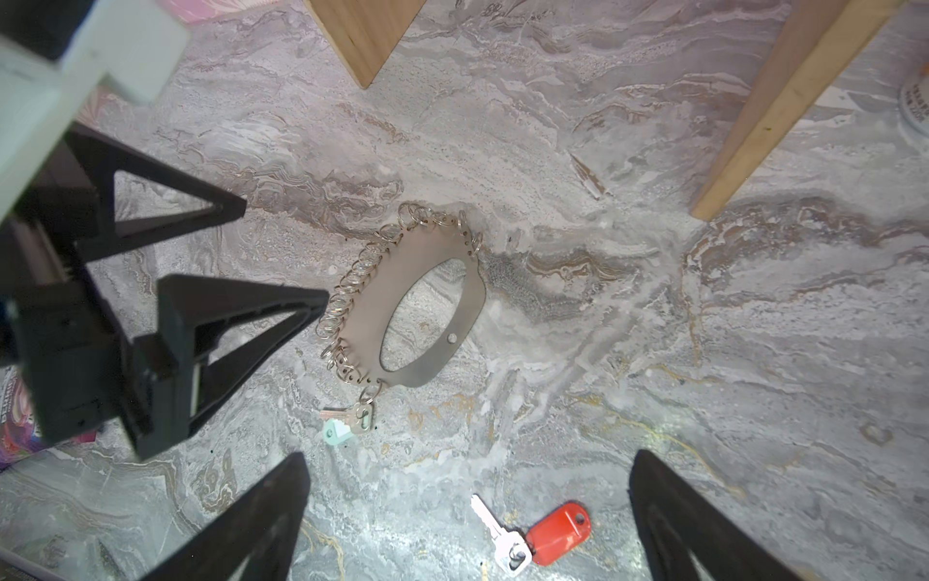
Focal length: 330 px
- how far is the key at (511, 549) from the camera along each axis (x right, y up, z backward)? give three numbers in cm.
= (3.1, -17.5, -22.8)
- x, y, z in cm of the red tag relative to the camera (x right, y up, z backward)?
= (6.5, -15.7, -22.3)
